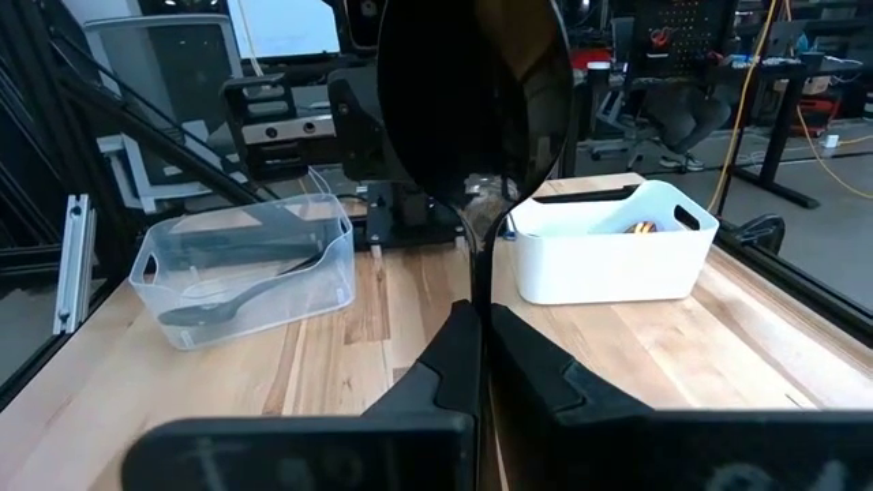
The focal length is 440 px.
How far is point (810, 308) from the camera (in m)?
0.42
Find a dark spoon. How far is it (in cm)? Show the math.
Pixel: (474, 68)
Endpoints: (401, 162), (555, 162)
Size in pixels = 555 - 401 = 154 px
Physical size ~ 3.3 cm
Depth = focal length * physical size / size in pixels = 440 * 3.3 / 154 = 9.4 cm
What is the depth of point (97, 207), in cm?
49.2
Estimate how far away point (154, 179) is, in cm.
162.0
